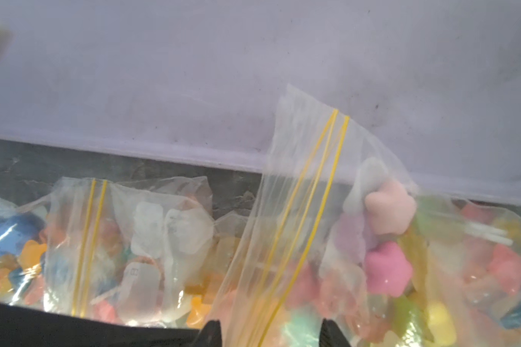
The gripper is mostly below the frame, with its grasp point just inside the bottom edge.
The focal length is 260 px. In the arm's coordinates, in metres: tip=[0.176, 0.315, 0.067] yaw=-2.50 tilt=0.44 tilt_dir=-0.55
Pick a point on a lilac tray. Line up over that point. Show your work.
Lilac tray: at (476, 63)
Spot straight below the gripper: (277, 306)
Gap right in the picture ≈ 0.092 m
Gap up in the picture ≈ 0.108 m
Picture right, in the arm's axes = (cos(yaw), sin(yaw)) = (cos(-2.50), sin(-2.50)) = (-0.801, -0.598)
Picture up, in the arm's axes = (-sin(yaw), cos(yaw)) = (0.598, -0.801)
Move = gap right × picture right + gap up × picture up = 0.092 × (-0.801, -0.598) + 0.108 × (0.598, -0.801) = (-0.009, -0.142) m
New position = tip + move = (0.176, 0.315) + (-0.009, -0.142) = (0.167, 0.173) m
Length of the move = √((-0.009)² + (-0.142)²) = 0.142 m
Lined up before the move (within 0.02 m)? 0.142 ≥ 0.02, so no
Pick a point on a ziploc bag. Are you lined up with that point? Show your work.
Ziploc bag: at (130, 240)
Spot straight below the gripper: (277, 306)
Gap right in the picture ≈ -0.079 m
Gap up in the picture ≈ 0.025 m
Picture right, in the arm's axes = (cos(yaw), sin(yaw)) = (cos(-2.50), sin(-2.50)) = (-0.801, -0.598)
Picture up, in the arm's axes = (-sin(yaw), cos(yaw)) = (0.598, -0.801)
Move = gap right × picture right + gap up × picture up = -0.079 × (-0.801, -0.598) + 0.025 × (0.598, -0.801) = (0.078, 0.027) m
New position = tip + move = (0.176, 0.315) + (0.078, 0.027) = (0.254, 0.342) m
Length of the move = √(0.078² + 0.027²) = 0.083 m
Lined up (within 0.02 m)? 0.083 ≥ 0.02, so no
